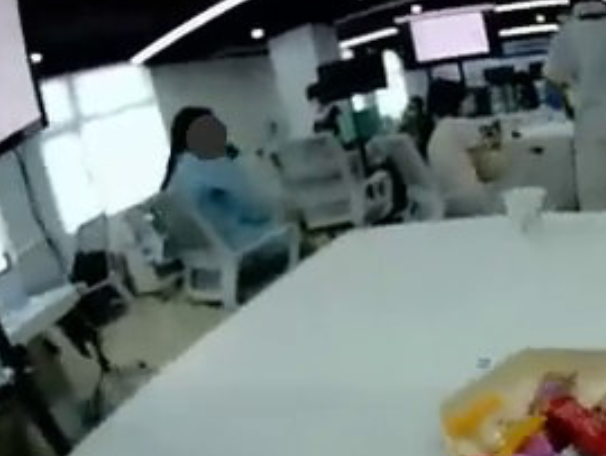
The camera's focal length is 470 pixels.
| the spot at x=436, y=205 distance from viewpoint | 87.4 inches |
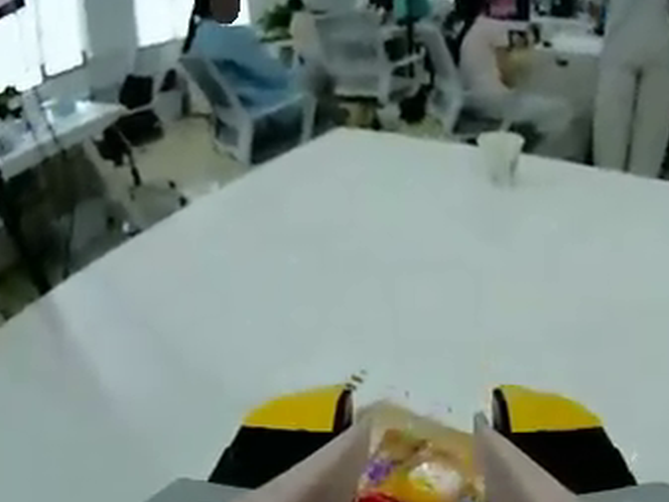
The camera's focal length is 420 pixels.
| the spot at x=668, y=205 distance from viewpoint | 20.4 inches |
